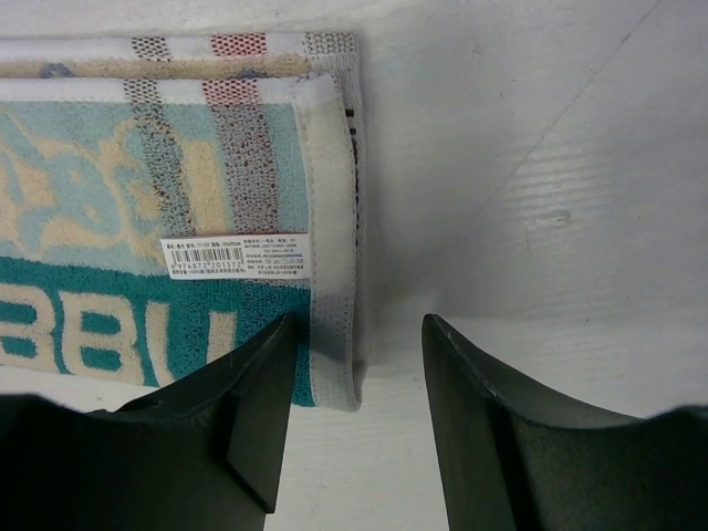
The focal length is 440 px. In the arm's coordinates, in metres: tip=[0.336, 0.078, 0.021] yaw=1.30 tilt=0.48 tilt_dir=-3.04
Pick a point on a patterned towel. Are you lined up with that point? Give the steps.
Patterned towel: at (114, 166)
Going straight down, the gripper lands at: (360, 319)
Gap right in the picture ≈ -0.085 m
Gap up in the picture ≈ 0.050 m
Picture right, in the arm's axes = (cos(yaw), sin(yaw)) = (cos(1.30), sin(1.30)) = (0.267, 0.964)
Picture up, in the arm's axes = (-sin(yaw), cos(yaw)) = (-0.964, 0.267)
Move = gap right × picture right + gap up × picture up = -0.085 × (0.267, 0.964) + 0.050 × (-0.964, 0.267) = (-0.071, -0.069) m
Goal = tip + move = (0.336, 0.078) + (-0.071, -0.069) = (0.265, 0.009) m
Length of the move = √((-0.071)² + (-0.069)²) = 0.099 m
Lined up (within 0.02 m)? 0.099 ≥ 0.02, so no
